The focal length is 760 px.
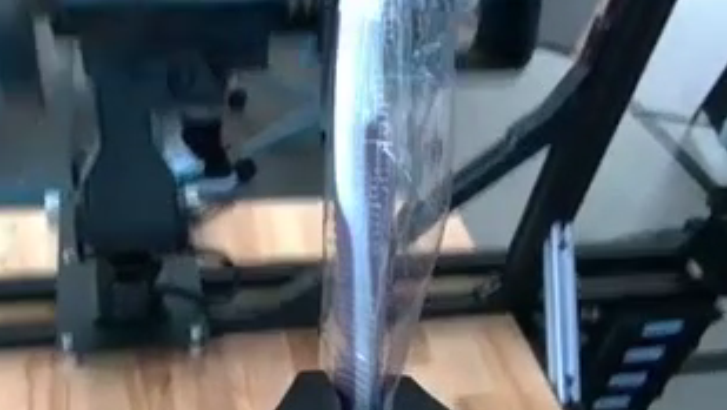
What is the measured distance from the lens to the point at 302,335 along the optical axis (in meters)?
0.68

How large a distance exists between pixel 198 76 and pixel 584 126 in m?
0.47

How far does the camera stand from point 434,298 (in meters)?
0.73

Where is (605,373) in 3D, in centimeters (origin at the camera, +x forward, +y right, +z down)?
(83.5, 25.9, 18.3)

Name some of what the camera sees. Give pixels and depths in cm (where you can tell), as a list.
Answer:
- strip (351, 366): 9.3 cm
- clear plastic wrapper (379, 144)

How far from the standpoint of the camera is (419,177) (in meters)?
0.10

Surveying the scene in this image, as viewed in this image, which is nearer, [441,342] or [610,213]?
[441,342]

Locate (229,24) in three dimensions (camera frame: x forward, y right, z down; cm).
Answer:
(19.0, -3.3, -4.4)

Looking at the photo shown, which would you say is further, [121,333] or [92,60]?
[121,333]

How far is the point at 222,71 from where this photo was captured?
20.0 centimetres

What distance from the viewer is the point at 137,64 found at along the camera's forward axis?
19.2cm

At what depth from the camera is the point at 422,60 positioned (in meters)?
0.10

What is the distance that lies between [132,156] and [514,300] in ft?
1.26

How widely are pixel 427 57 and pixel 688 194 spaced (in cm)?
284.8

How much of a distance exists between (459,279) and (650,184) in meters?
2.17

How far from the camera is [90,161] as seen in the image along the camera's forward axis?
550 mm

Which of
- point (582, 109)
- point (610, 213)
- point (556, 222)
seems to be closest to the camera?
point (582, 109)

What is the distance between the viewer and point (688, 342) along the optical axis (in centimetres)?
83.6
